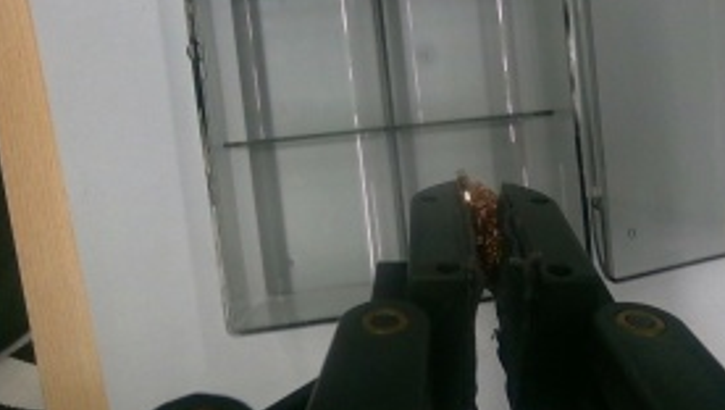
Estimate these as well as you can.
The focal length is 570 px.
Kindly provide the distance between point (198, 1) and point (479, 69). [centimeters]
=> 11.0
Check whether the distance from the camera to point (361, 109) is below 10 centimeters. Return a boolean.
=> False
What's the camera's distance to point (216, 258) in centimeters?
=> 22.6
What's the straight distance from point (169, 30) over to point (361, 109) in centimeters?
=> 7.8
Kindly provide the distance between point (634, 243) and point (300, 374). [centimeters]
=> 14.9
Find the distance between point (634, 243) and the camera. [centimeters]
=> 23.1
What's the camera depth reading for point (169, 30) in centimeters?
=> 22.6
